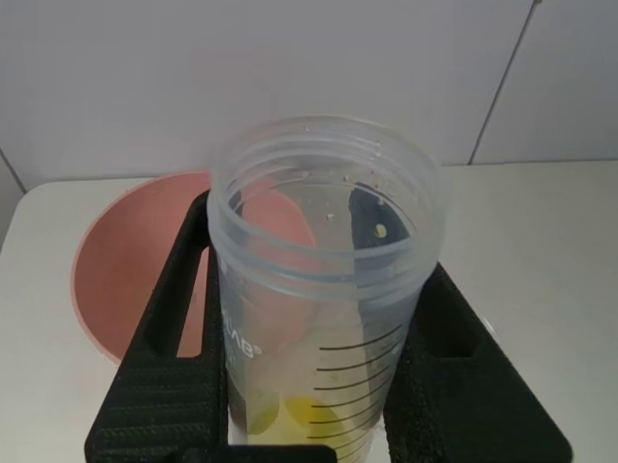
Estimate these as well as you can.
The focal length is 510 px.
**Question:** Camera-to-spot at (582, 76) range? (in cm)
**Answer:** 39.4

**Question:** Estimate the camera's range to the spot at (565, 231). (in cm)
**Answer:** 42.6

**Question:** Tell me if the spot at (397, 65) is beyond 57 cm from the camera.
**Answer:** Nope

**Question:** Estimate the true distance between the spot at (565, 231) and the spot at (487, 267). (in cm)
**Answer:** 7.6

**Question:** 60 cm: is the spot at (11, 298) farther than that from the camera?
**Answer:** Nope

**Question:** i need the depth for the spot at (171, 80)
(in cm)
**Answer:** 35.9

